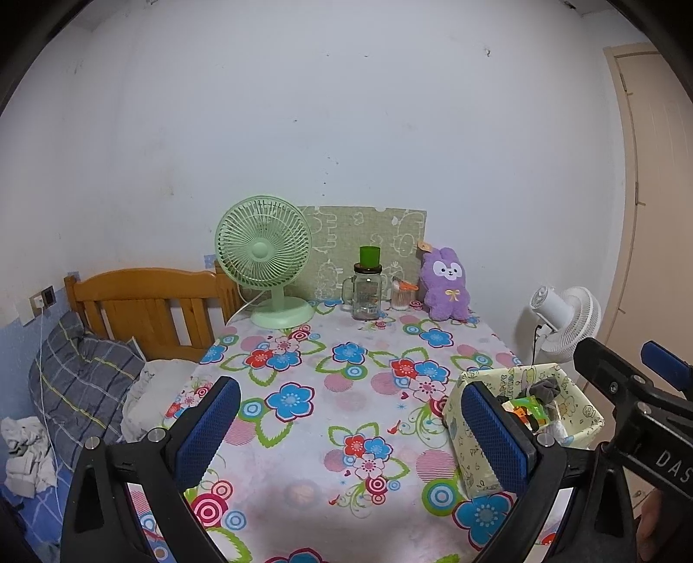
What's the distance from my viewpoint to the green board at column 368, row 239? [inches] 30.2
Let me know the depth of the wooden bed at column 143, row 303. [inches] 29.9
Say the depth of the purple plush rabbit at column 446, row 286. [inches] 27.5
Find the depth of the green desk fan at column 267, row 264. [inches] 21.5
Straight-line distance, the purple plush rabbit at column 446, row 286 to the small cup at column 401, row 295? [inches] 5.2
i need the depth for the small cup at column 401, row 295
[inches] 29.3
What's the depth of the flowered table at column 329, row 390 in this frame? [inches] 17.9
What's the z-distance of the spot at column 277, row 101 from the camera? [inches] 22.9
